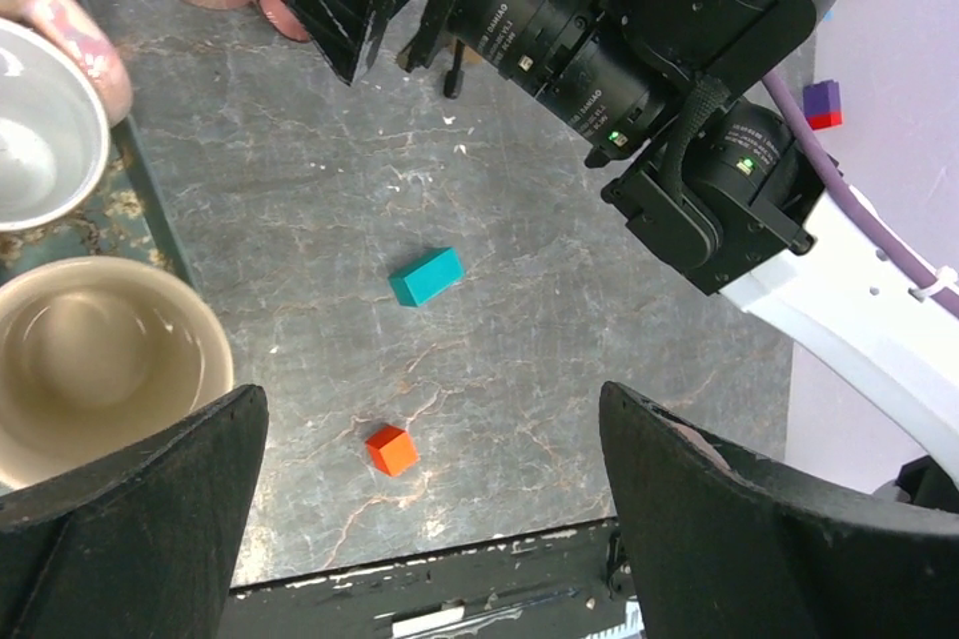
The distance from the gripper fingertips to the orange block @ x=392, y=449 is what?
Distance is 28.1 centimeters.
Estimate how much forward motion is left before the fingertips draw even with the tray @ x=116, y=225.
Roughly 17.4 centimeters.
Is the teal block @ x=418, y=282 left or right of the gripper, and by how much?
1.1 centimeters left, approximately.
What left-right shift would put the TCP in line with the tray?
Estimate: 18.3 centimeters left.
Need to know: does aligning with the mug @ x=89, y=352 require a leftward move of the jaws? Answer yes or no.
Yes
